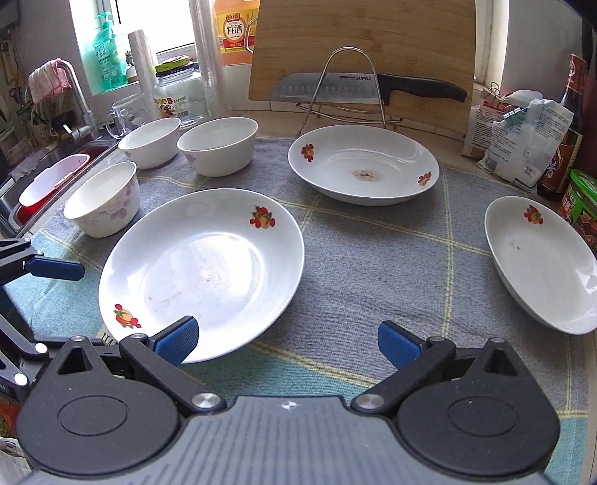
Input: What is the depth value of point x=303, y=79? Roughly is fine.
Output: Around 361 millimetres.
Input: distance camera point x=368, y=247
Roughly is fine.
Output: Around 249 millimetres.
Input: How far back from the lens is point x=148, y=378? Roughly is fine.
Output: Around 65 millimetres.
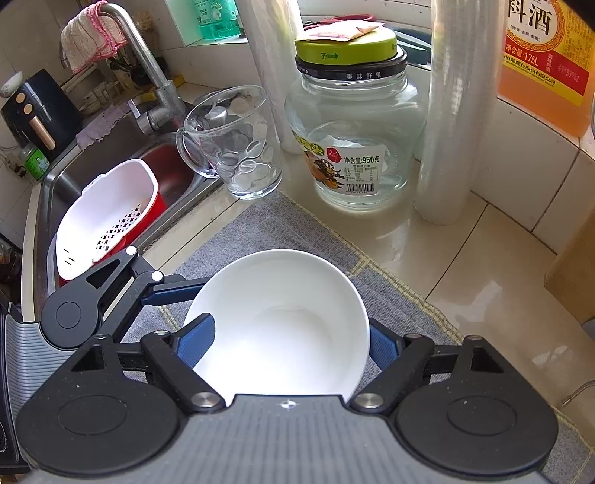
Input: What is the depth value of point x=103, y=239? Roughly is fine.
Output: Around 409 millimetres.
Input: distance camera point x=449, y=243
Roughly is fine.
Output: Around 209 millimetres.
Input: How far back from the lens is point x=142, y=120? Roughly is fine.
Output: Around 369 millimetres.
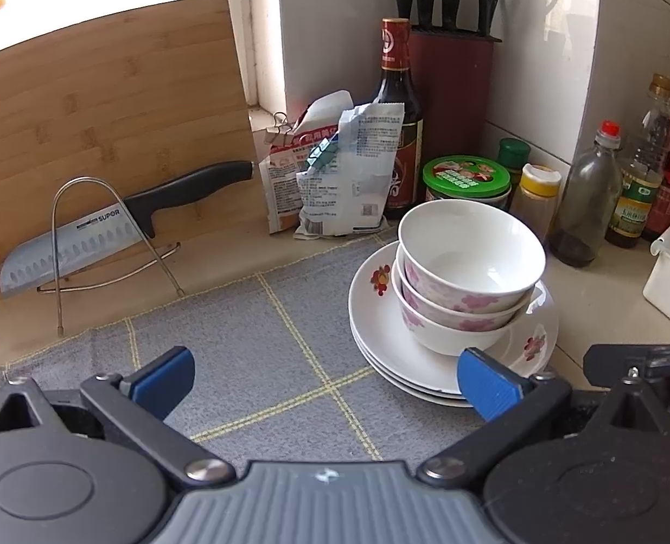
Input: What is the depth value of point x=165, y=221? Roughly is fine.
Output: Around 374 millimetres.
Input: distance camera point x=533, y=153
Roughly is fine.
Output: Around 459 millimetres.
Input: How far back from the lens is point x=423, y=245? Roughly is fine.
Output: Around 313 millimetres.
